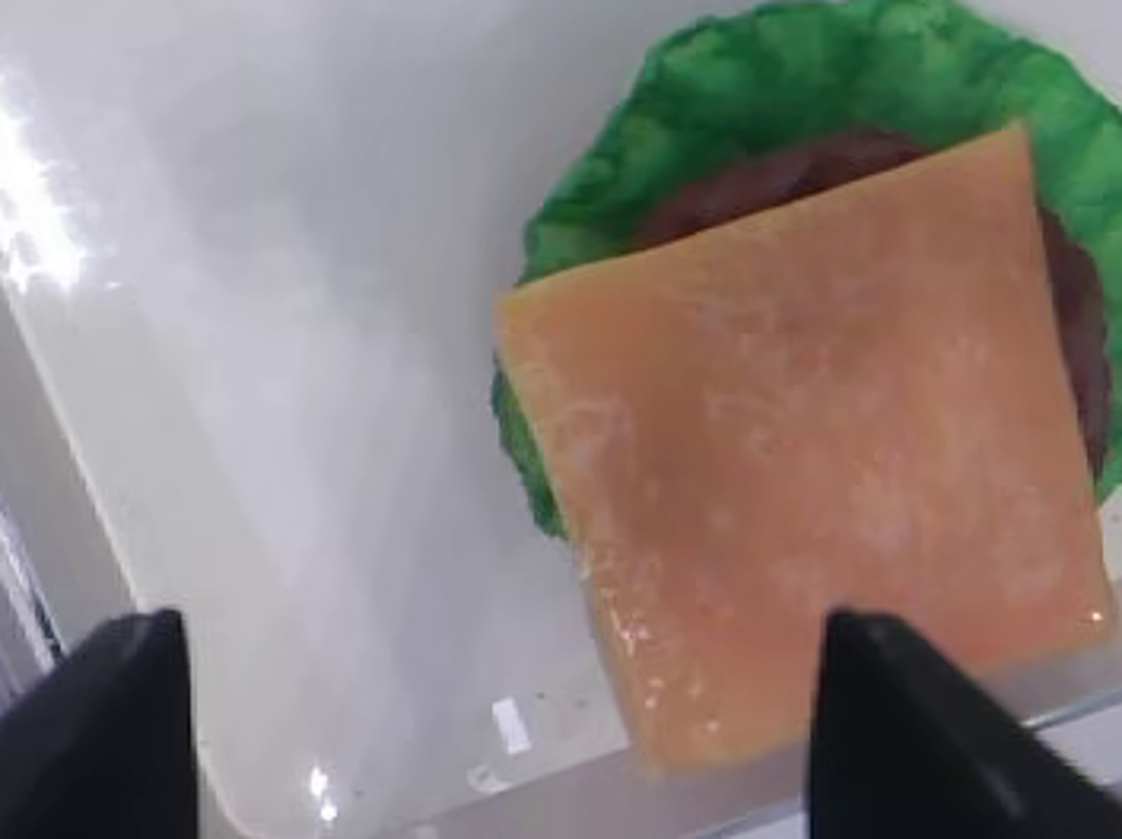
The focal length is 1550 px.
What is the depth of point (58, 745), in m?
0.093
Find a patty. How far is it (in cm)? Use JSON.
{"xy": [821, 163], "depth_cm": 24.2}
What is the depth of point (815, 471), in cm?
24.5
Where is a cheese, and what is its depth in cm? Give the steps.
Location: (799, 414)
Edges: (574, 542), (1067, 383)
Apparent size = √((1067 − 574)² + (542 − 383)²) = 518 px
Real size ≈ 8.1 cm
Depth = focal length × real size ÷ apparent size = 1550 × 8.1 ÷ 518 = 24.2 cm
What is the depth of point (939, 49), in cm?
26.1
